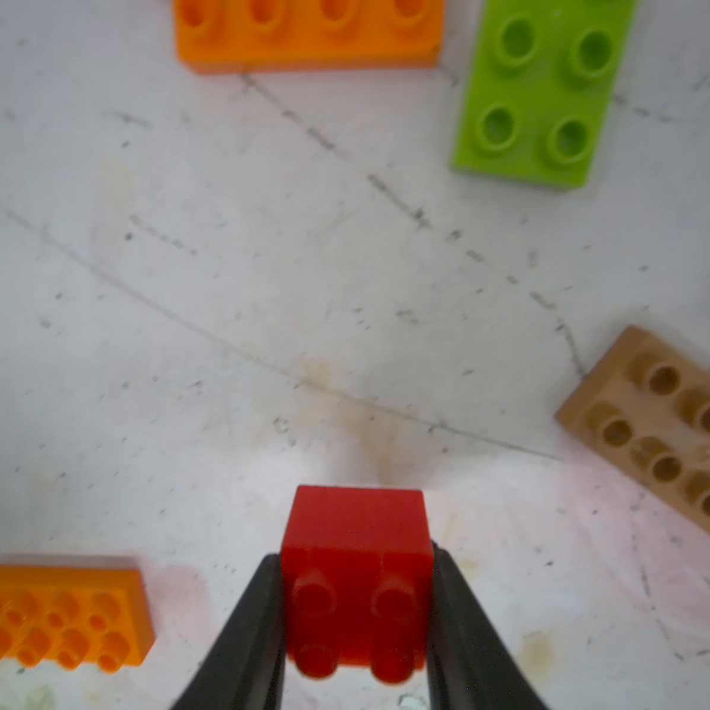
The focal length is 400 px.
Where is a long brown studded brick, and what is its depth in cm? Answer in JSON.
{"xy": [698, 439], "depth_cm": 10.6}
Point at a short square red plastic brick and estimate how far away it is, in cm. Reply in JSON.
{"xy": [356, 529], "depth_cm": 8.7}
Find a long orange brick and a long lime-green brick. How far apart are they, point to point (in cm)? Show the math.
Long orange brick: at (307, 34), depth ≈ 9.2 cm
Long lime-green brick: at (543, 92), depth ≈ 8.9 cm
Offset across the image ≈ 5.5 cm
Depth offset = 9.2 − 8.9 = 0.3 cm
Straight-line distance = √(offset across the image² + depth offset²) = √(5.5² + 0.3²) = 5.5 cm
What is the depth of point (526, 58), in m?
0.09
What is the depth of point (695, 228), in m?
0.10
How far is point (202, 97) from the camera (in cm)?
10.7
